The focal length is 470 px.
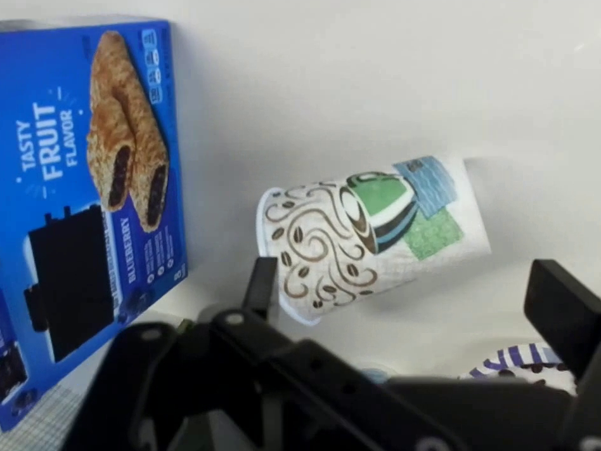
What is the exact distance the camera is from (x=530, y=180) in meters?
0.266

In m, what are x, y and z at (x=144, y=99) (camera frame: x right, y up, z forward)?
(-0.100, 0.081, 0.302)

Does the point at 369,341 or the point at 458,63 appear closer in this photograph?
the point at 458,63

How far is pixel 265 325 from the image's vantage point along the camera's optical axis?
0.115 meters

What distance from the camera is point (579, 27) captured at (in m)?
0.227

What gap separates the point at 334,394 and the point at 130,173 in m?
0.259

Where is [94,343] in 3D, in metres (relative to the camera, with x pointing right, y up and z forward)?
(-0.136, -0.078, 0.311)

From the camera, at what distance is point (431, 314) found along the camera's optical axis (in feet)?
1.079

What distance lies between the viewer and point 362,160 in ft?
0.982

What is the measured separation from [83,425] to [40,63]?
0.682 ft

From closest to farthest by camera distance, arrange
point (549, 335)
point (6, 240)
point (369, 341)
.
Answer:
point (549, 335) → point (6, 240) → point (369, 341)

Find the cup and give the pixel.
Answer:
(373, 233)

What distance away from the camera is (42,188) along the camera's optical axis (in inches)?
9.78

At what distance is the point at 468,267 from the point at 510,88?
11.5cm

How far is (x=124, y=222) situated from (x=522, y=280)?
261mm

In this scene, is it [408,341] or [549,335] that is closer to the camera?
[549,335]

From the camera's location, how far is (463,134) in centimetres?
26.9

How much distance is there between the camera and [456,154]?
276 mm
